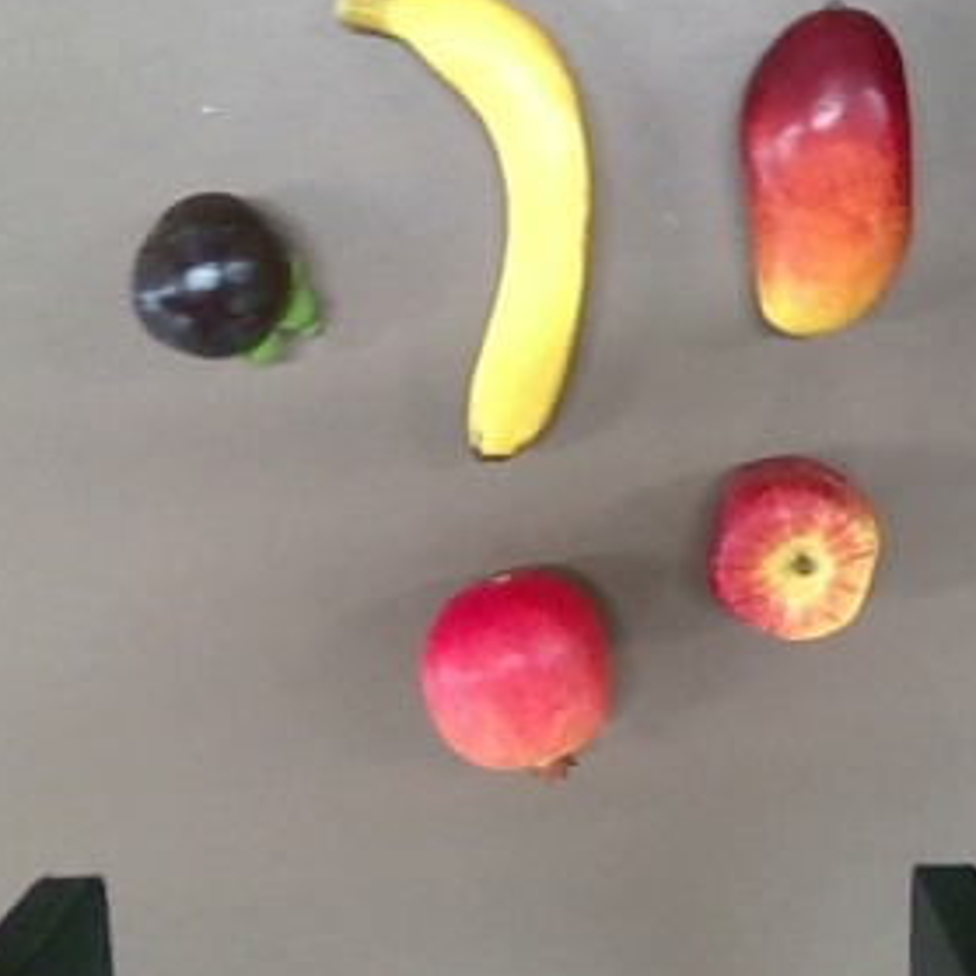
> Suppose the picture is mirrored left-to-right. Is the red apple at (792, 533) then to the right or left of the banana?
left
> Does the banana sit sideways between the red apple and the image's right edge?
no
